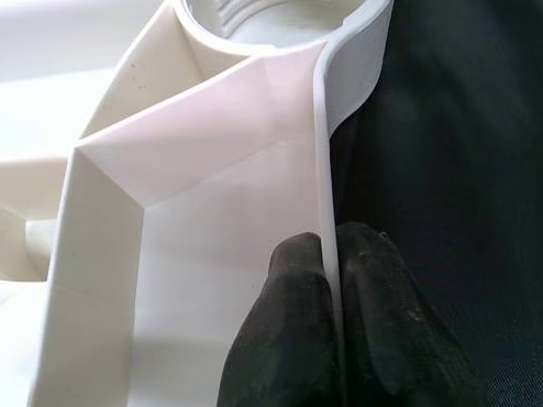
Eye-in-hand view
What's the camera depth reading for point <175, 392> (centimetres)? Just the number.
11.7
Which of these is closer to the viewer: point <420, 87> or point <516, 243>?
point <516, 243>
Give me the depth of point <517, 80>. Use centimetres. Just the number.
13.2
depth of point <370, 330>
Use centimetres. Just the number.
6.1
depth of point <28, 209> relative to point <270, 229>, how much more
Use centimetres. Just the number.
2.0
